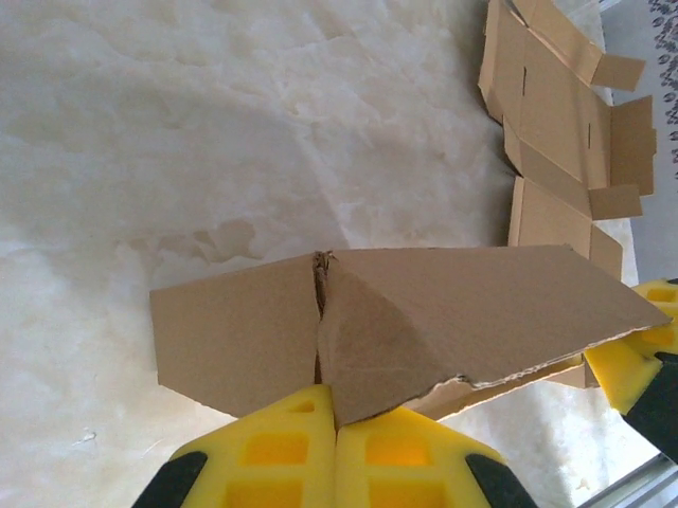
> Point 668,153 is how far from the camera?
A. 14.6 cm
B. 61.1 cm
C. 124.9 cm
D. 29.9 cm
B.
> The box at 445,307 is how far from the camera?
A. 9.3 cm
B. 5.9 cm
A.
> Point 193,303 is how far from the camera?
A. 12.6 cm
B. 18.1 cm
B.
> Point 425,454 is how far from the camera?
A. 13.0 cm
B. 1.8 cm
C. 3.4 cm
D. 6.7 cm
D.
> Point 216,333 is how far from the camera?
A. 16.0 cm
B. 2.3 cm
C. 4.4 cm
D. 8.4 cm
A.
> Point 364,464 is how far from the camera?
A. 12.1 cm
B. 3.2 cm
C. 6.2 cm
C.
